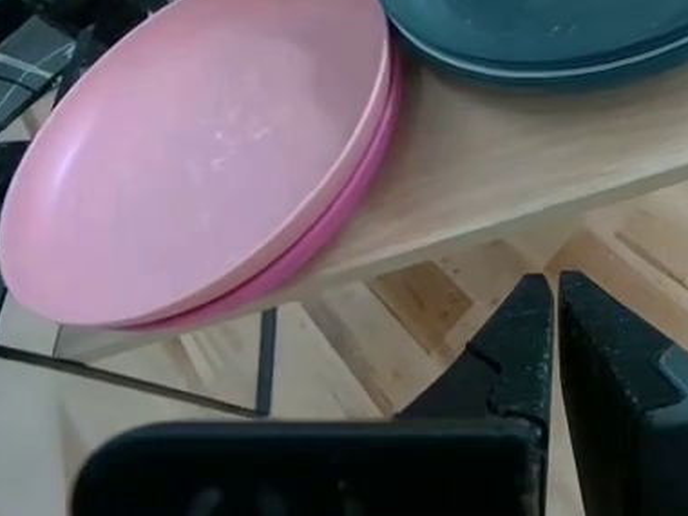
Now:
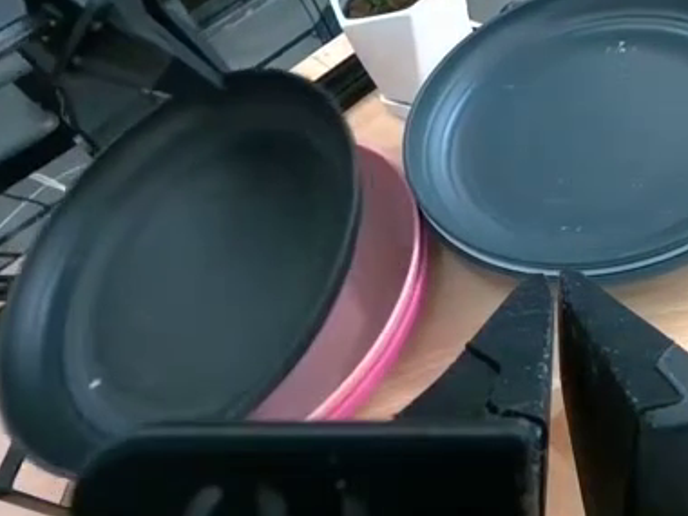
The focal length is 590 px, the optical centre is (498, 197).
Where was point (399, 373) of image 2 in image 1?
[377, 206]
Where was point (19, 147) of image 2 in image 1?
out of view
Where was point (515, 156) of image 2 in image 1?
out of view
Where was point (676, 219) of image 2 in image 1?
out of view
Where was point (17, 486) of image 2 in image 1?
out of view
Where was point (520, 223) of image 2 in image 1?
[505, 25]
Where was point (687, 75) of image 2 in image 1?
out of view
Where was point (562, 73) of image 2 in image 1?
out of view
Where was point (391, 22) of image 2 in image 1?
out of view
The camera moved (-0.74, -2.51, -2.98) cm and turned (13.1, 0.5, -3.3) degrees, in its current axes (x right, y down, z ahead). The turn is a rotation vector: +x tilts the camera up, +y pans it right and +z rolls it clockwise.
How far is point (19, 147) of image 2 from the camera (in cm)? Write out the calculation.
In image 1: out of view, so can't triangulate
Depth by eye ≈ 84.0 cm
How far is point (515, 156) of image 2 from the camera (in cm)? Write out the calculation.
In image 1: out of view, so can't triangulate
Depth by eye ≈ 30.4 cm
